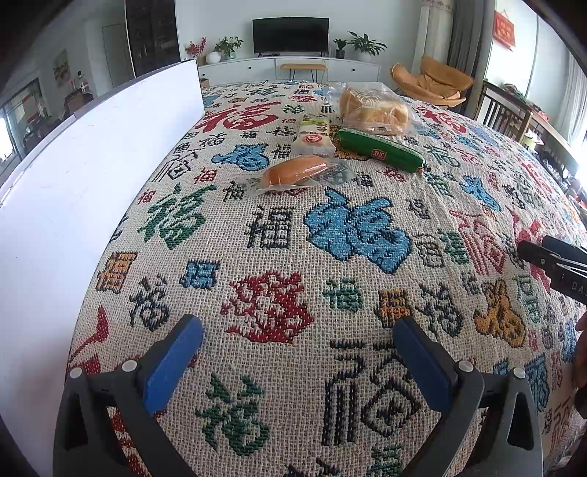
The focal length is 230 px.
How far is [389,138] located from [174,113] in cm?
26.6

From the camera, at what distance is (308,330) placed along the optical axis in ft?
0.359

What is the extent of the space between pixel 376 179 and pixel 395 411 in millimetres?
175

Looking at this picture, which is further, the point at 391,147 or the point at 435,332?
the point at 391,147

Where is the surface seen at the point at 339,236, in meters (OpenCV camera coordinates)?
(0.028, -0.010, 0.145)

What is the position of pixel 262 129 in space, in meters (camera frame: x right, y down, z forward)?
(-0.042, -0.147, 0.240)

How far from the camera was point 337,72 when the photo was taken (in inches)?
75.56

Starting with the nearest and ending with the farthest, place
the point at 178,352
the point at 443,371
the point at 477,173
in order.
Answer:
the point at 443,371 → the point at 178,352 → the point at 477,173

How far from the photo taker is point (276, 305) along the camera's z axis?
0.386 ft

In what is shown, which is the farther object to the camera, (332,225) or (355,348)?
(332,225)

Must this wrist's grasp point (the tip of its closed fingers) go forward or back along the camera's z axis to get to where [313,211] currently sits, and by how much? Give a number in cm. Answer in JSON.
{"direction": "forward", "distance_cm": 2.8}

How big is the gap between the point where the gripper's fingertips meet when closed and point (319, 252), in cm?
3.8

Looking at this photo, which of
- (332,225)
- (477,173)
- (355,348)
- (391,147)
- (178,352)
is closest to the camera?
(178,352)

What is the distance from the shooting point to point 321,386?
0.304 ft

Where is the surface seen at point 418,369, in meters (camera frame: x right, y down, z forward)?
(0.050, 0.049, 0.075)

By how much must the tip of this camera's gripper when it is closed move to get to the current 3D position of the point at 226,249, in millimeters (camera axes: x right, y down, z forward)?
(-44, -36, 7)

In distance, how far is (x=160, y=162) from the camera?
0.207 metres

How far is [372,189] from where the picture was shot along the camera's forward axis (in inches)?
6.87

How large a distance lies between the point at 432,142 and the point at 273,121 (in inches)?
8.61

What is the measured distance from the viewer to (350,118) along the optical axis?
224 millimetres

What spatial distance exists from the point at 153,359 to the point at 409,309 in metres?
0.128

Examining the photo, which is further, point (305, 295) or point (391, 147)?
point (391, 147)

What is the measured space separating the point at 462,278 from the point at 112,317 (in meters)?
0.234

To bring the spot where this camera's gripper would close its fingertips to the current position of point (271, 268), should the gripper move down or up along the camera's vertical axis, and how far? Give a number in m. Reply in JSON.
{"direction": "up", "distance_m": 0.026}

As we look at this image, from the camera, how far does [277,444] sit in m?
0.075

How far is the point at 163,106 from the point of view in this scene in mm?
181
